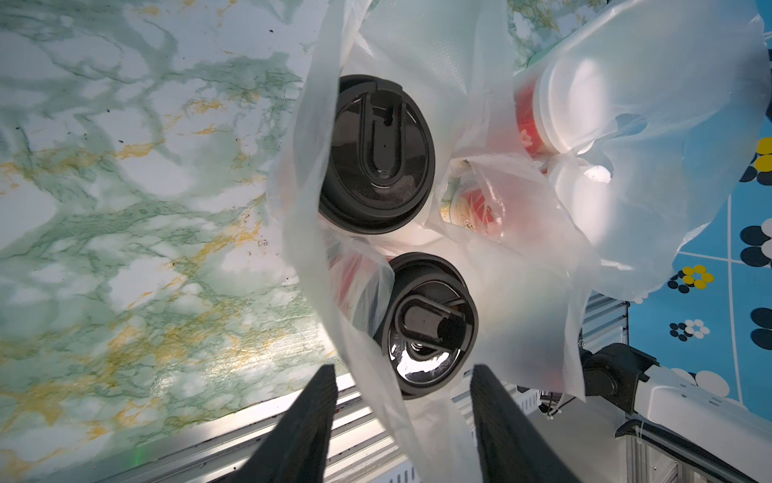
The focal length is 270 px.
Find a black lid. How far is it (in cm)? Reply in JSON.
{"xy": [427, 331], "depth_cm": 16.9}
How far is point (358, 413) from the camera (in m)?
0.342
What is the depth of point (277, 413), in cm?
29.6
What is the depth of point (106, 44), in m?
0.228
